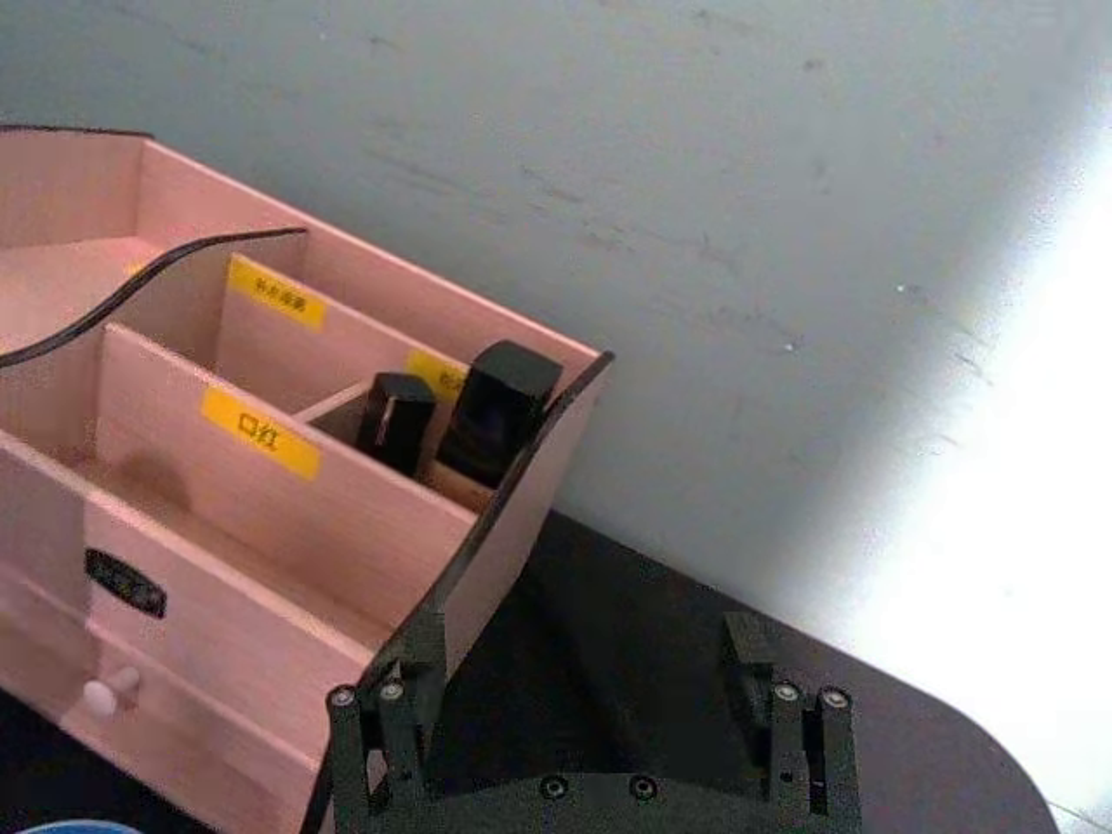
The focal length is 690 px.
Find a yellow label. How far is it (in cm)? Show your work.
Pixel: (237, 417)
Edge pixels: (204, 396), (318, 467)
Apparent size = sqrt((318 - 204)^2 + (467 - 396)^2) = 134 px
Real size ≈ 5.0 cm
Distance from the camera = focal length * real size / apparent size = 690 * 5.0 / 134 = 25.7 cm
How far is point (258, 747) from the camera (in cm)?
21.1
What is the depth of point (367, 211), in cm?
42.2
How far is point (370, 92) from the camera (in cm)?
39.5
